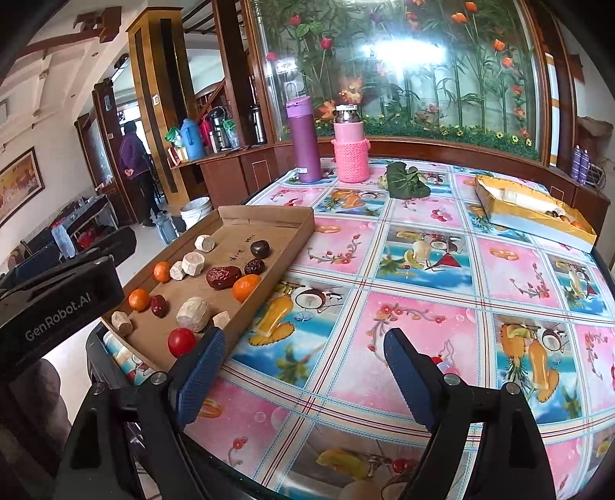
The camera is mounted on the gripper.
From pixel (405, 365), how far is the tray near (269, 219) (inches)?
13.8 inches.
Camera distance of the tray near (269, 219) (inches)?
15.6 inches.
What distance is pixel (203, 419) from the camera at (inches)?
6.2 inches.
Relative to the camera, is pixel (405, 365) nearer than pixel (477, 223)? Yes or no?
Yes.
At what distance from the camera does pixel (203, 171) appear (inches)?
63.9 inches.
